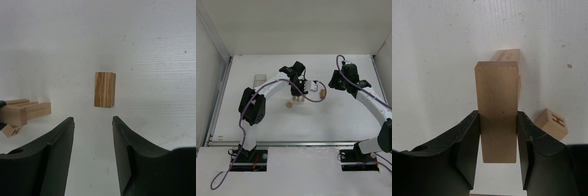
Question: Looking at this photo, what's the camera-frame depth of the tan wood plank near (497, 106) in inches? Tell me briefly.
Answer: Around 5.2 in.

